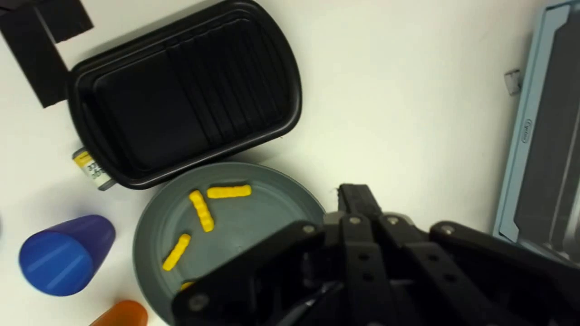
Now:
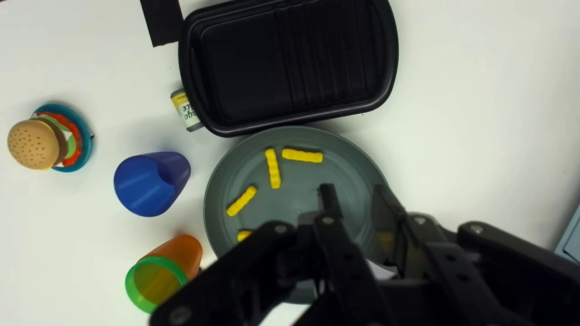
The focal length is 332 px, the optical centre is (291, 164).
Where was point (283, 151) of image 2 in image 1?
[209, 191]
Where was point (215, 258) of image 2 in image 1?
[160, 321]
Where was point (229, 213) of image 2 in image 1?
[166, 267]
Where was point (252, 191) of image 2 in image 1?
[185, 239]
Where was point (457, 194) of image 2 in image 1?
[392, 198]
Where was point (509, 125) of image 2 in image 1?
[423, 121]
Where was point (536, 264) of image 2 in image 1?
on the gripper
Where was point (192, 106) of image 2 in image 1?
[98, 164]
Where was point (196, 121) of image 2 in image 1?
[107, 178]
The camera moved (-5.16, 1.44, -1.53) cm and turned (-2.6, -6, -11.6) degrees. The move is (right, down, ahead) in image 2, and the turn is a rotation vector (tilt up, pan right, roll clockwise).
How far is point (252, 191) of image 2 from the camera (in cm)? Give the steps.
In image 1: (185, 239)
Lens distortion: small
Without the rotation = (185, 239) rotated by (2.6, 6, 11.6) degrees = (212, 203)
Disparity in x = 212 - 252 = -40 px
Pixels from centre = 212 - 291 = -79 px
Depth = (focal length * move right - pixels from centre * move ahead) / disparity = (332 * (-5.16) - (-79) * (-1.53)) / (-40) = (-1713.12 - 120.87) / (-40) = -1833.99 / (-40) = 45.8 cm
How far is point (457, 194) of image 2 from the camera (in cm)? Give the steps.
In image 1: (392, 198)
Lens distortion: small
Without the rotation = (392, 198) rotated by (2.6, 6, 11.6) degrees = (423, 208)
Disparity in x = 423 - 457 = -34 px
Pixels from centre = 423 - 291 = 132 px
Depth = (focal length * move right - pixels from centre * move ahead) / disparity = (332 * (-5.16) - 132 * (-1.53)) / (-34) = (-1713.12 - (-201.96)) / (-34) = -1511.16 / (-34) = 44.4 cm
